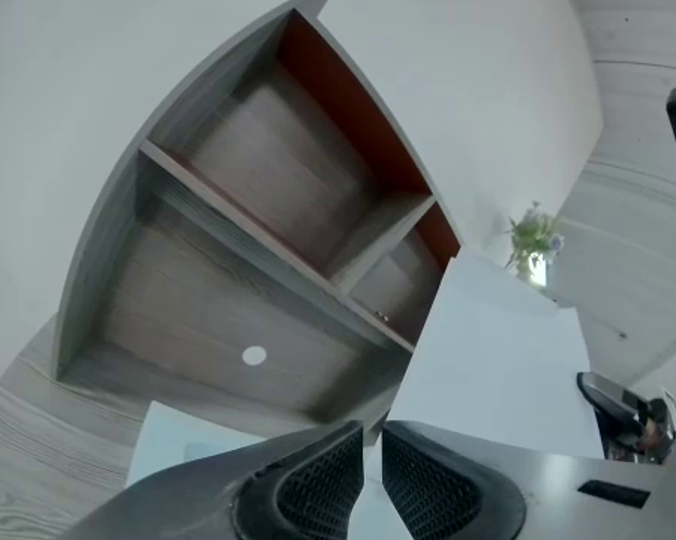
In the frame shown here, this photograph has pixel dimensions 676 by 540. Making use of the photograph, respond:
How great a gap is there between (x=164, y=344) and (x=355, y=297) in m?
0.396

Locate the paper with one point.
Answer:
(496, 365)

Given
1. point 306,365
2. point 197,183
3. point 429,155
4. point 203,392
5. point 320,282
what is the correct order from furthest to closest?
point 306,365, point 429,155, point 203,392, point 320,282, point 197,183

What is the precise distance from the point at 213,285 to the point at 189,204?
13.6 cm

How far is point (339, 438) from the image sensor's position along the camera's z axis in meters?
0.076

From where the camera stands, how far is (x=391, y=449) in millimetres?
73

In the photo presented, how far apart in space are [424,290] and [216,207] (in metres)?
0.509

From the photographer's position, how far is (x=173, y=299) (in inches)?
13.69

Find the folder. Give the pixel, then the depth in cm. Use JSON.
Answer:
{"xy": [180, 438], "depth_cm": 22.4}

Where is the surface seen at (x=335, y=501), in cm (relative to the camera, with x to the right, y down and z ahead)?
(-0.5, 9.9, 6.7)

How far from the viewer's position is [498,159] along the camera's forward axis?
517 mm

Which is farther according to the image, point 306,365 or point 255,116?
point 306,365

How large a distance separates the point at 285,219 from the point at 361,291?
223 millimetres

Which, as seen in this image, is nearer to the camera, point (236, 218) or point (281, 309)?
point (236, 218)

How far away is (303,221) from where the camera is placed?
0.398 metres

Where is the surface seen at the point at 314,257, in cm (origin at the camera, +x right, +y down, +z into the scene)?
(-4.5, -2.4, 42.6)

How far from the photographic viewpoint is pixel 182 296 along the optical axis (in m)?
0.353

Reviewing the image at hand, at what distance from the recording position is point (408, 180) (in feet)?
1.135

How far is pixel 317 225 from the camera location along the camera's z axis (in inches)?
16.15
